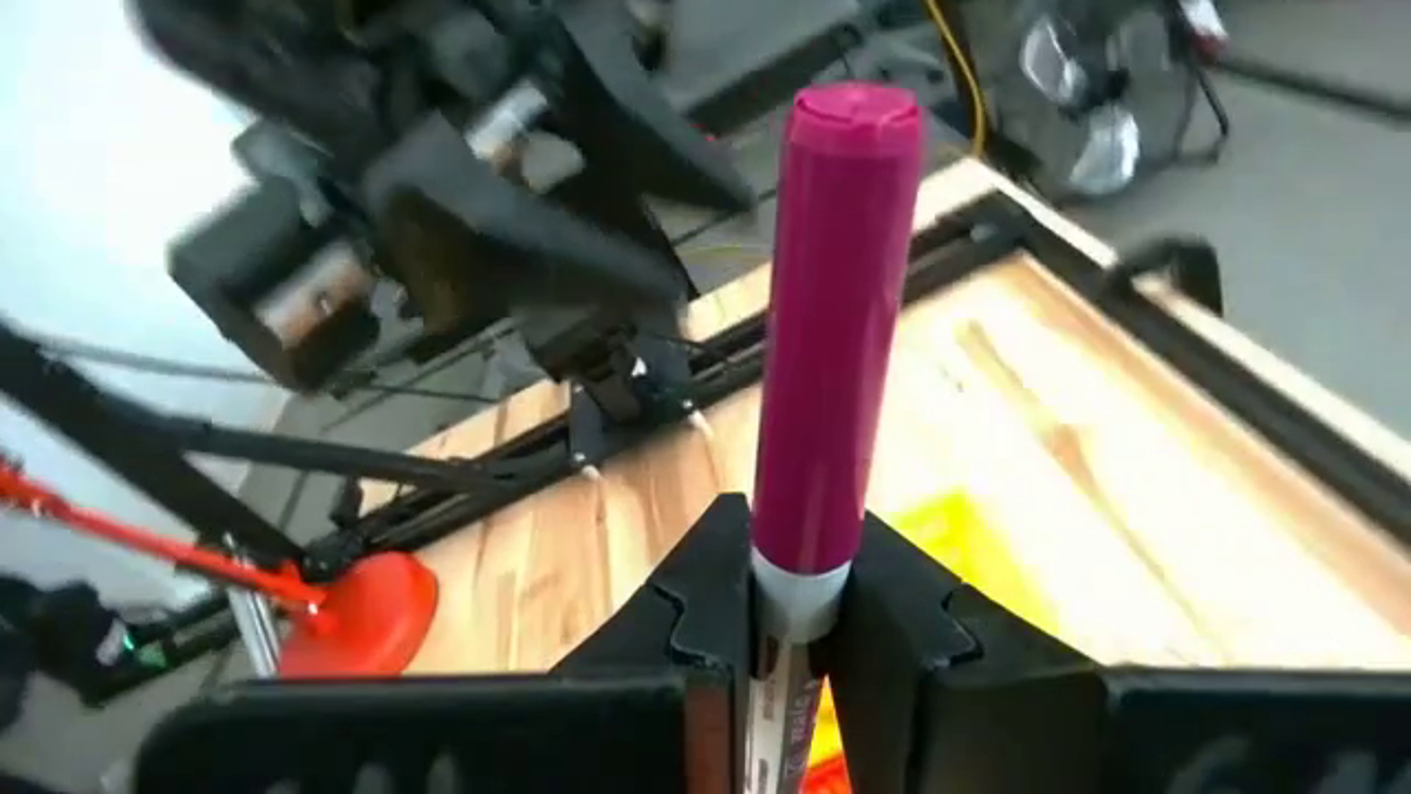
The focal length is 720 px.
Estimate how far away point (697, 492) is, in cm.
56.0
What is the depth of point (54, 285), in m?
2.307
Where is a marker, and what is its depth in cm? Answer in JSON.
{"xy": [854, 133], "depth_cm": 5.2}
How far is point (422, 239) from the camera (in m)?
0.181
